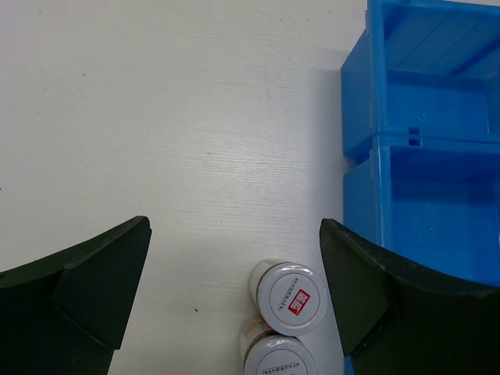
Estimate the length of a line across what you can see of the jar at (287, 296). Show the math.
Physical size ≈ 6.0 cm
Opposite edges: (279, 332), (295, 262)
Size in pixels = √((295 - 279)² + (332 - 262)²) = 72 px
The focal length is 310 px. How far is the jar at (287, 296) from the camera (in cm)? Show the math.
Depth = focal length · physical size / size in pixels = 310 · 6.0 / 72 = 25.8 cm
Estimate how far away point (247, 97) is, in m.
0.396
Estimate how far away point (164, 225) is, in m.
0.360
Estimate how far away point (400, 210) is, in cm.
38.4
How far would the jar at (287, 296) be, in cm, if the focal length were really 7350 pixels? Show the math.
Depth = focal length · physical size / size in pixels = 7350 · 6.0 / 72 = 612.5 cm
